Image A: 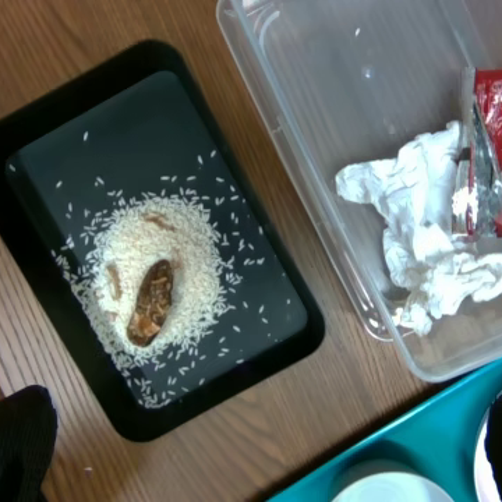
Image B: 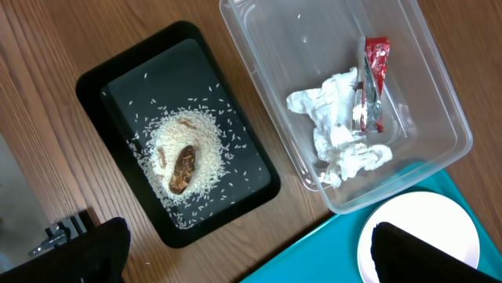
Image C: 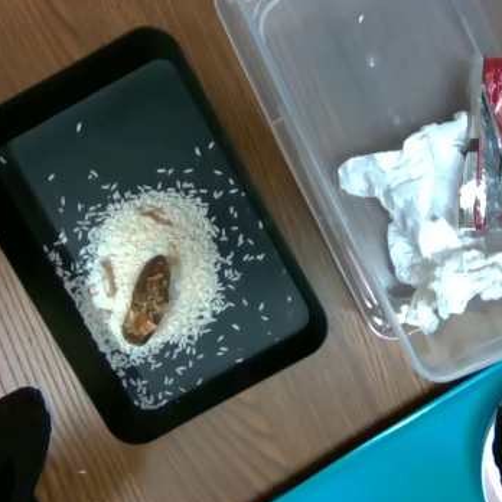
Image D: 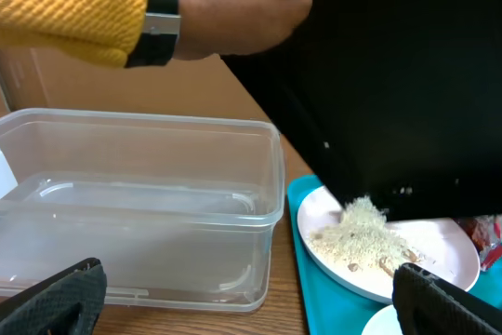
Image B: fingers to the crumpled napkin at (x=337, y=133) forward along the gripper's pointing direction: 237 millimetres
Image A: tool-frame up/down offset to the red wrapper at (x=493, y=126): up: 8 millimetres
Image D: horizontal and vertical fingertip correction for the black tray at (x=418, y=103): right: 121 millimetres, then up: 19 millimetres
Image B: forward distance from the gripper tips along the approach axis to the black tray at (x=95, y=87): 285 millimetres
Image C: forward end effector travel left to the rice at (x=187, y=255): 266 millimetres
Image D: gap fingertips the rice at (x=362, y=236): 279 millimetres
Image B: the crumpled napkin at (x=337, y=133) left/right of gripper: right
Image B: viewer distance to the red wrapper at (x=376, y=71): 335 millimetres
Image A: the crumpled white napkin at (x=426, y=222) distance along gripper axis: 245 millimetres
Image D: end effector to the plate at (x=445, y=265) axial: 164 millimetres
